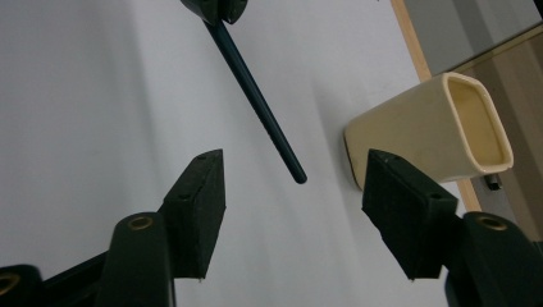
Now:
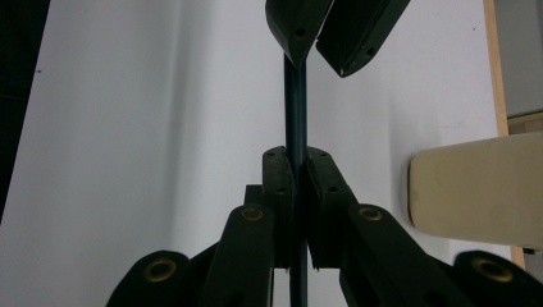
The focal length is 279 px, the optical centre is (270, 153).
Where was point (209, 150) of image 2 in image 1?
[136, 168]
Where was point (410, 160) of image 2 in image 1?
[343, 131]
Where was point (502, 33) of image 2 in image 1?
out of view
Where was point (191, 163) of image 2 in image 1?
[119, 184]
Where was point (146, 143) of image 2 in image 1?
[65, 177]
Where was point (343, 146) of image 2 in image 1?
hidden
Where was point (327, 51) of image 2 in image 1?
moved
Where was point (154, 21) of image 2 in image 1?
[46, 55]
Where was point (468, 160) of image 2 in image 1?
[387, 118]
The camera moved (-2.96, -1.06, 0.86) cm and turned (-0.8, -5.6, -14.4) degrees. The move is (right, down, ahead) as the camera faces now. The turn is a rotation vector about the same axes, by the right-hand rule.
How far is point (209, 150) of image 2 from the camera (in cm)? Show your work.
Match in image 1: (136, 168)
Lens distortion: small
Without the rotation = (136, 168) rotated by (0.8, 5.6, 14.4) degrees = (169, 135)
Shift in x = 169 − 209 = -40 px
Pixels from centre = 169 − 270 = -101 px
Depth = (focal length × move right − pixels from centre × move ahead) ÷ shift = (279 × (-2.96) − (-101) × 0.86) ÷ (-40) = (-825.84 − (-86.86)) ÷ (-40) = -738.98 ÷ (-40) = 18.5 cm
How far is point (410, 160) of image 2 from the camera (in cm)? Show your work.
Match in image 1: (343, 131)
Lens distortion: small
Without the rotation = (343, 131) rotated by (0.8, 5.6, 14.4) degrees = (377, 149)
Shift in x = 377 − 410 = -33 px
Pixels from centre = 377 − 270 = 107 px
Depth = (focal length × move right − pixels from centre × move ahead) ÷ shift = (279 × (-2.96) − 107 × 0.86) ÷ (-33) = (-825.84 − 92.02) ÷ (-33) = -917.86 ÷ (-33) = 27.8 cm
